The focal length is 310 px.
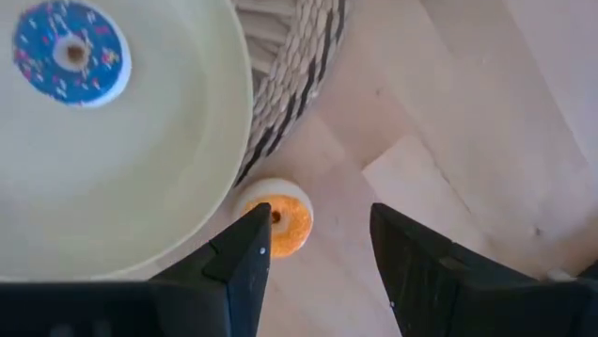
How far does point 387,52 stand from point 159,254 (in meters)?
0.18

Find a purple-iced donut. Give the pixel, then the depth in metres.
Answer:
[70, 53], 0.146 metres

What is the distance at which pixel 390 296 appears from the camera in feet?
0.29

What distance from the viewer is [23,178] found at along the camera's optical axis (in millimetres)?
167

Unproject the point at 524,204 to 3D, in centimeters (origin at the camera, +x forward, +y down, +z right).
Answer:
(23.6, 2.8, 17.6)

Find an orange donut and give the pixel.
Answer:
(279, 223)

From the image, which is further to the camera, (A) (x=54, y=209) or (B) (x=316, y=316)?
(B) (x=316, y=316)

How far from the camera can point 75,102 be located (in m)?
0.15

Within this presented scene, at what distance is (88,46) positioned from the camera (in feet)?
0.48

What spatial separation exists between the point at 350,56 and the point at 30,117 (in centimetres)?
18.4

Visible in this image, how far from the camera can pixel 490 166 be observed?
22.4 centimetres

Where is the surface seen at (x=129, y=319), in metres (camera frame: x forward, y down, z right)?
(0.036, 0.018, -0.020)

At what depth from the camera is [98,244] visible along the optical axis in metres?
0.17

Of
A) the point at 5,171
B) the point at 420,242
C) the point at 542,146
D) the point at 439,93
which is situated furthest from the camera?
the point at 542,146

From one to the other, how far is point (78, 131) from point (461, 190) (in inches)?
9.96

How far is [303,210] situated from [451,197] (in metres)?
0.12

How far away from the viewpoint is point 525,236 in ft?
0.80

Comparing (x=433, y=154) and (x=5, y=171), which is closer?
(x=5, y=171)

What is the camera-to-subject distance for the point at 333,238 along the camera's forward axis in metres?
0.22
